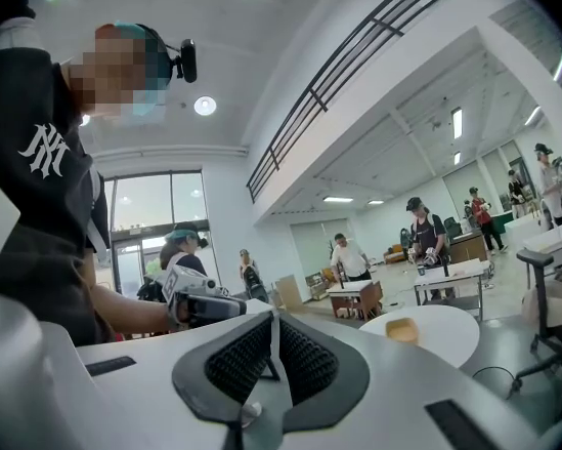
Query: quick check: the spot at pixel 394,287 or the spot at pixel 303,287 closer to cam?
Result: the spot at pixel 394,287
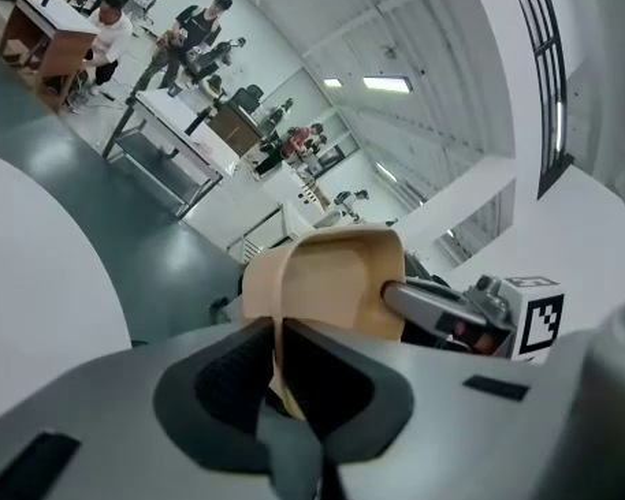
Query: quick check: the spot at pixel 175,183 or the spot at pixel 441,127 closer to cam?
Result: the spot at pixel 175,183
